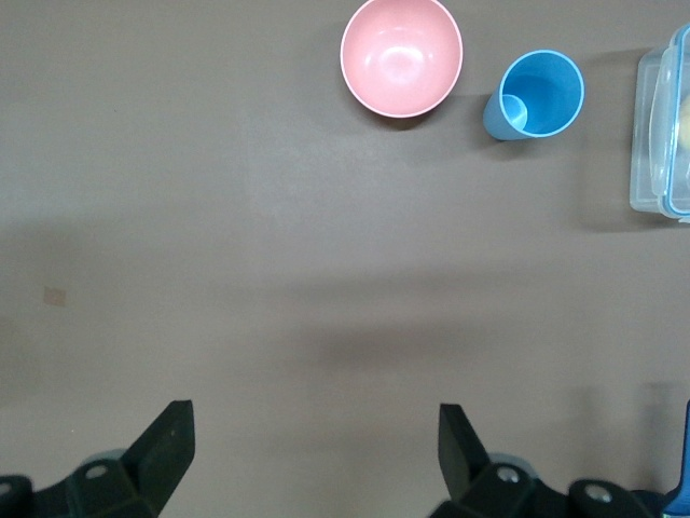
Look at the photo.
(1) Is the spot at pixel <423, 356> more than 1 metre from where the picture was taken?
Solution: No.
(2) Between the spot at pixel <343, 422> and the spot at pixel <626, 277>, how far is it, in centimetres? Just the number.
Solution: 42.0
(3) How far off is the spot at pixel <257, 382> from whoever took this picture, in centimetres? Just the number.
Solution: 57.0
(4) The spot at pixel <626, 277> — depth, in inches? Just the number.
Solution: 21.1
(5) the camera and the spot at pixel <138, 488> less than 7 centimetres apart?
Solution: No.
